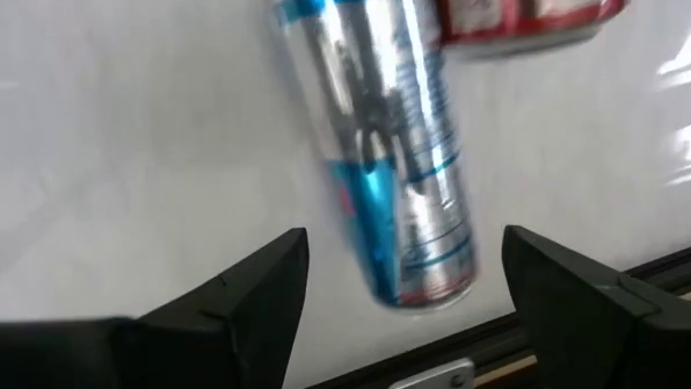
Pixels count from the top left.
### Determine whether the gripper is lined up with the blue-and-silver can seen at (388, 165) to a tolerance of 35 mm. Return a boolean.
True

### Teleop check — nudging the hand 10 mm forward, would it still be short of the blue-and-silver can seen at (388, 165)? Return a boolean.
True

